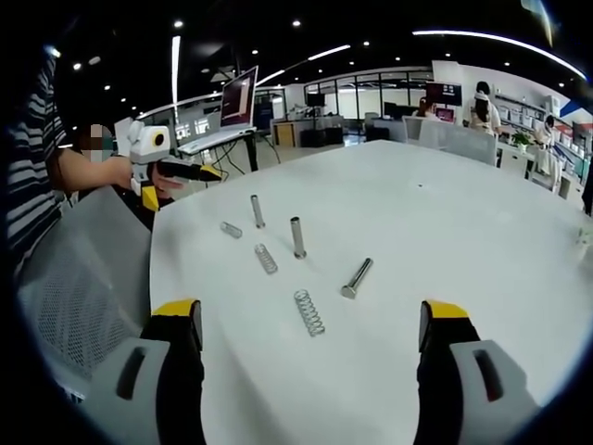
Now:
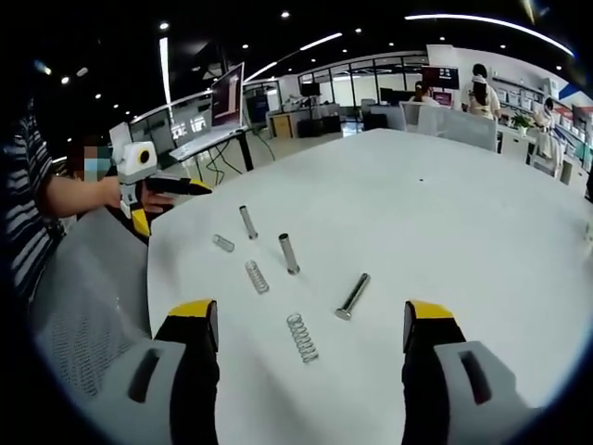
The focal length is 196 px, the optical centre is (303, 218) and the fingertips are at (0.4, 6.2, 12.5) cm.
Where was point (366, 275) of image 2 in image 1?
[369, 260]
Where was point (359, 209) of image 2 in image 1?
[363, 207]
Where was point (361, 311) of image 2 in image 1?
[365, 290]
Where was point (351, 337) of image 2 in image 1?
[356, 315]
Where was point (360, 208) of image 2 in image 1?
[363, 205]
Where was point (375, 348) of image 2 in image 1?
[379, 326]
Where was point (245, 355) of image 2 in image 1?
[252, 329]
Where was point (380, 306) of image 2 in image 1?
[382, 287]
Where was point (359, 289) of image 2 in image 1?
[363, 271]
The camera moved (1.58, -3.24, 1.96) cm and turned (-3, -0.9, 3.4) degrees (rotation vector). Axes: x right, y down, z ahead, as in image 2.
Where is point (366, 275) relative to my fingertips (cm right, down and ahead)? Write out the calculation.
Match in image 1: (369, 260)
Lens distortion: too large to triangulate
Depth by eye ≈ 21.6 cm
Right of the camera ≈ 7.4 cm
Down from the camera ≈ 6.7 cm
From the fingertips = (right, down, depth) − fingertips = (7.4, 6.7, 21.6) − (0.4, 6.2, 12.5) = (7.0, 0.5, 9.1) cm
Would the fingertips close on that exact spot? no
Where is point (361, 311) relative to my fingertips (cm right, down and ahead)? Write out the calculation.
Match in image 1: (365, 290)
Lens distortion: too large to triangulate
Depth by eye ≈ 18.5 cm
Right of the camera ≈ 6.1 cm
Down from the camera ≈ 9.7 cm
From the fingertips = (right, down, depth) − fingertips = (6.1, 9.7, 18.5) − (0.4, 6.2, 12.5) = (5.7, 3.5, 6.0) cm
Would the fingertips close on that exact spot? no
